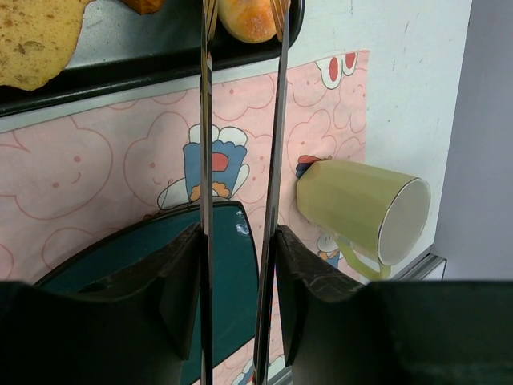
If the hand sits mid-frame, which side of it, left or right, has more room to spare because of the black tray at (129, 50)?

Right

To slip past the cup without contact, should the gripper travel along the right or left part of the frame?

Left

